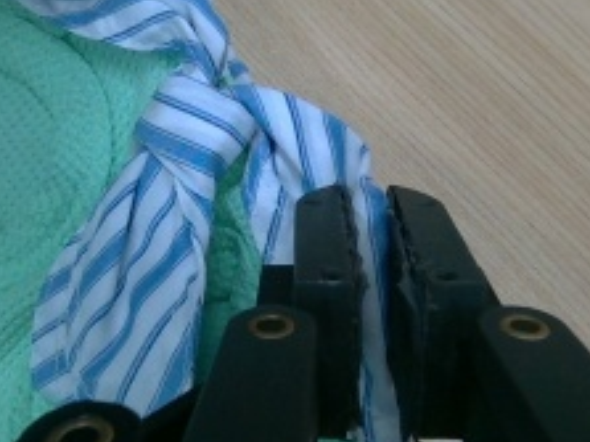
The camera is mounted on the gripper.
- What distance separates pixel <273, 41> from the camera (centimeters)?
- 16.5 centimeters
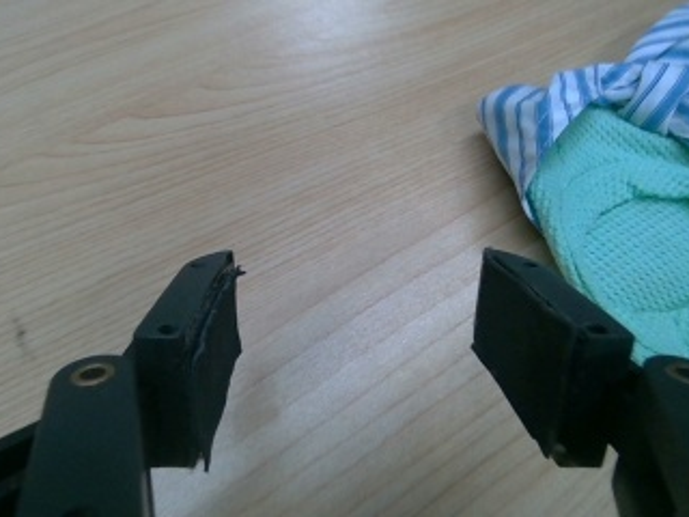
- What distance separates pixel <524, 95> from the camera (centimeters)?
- 16.3 centimeters
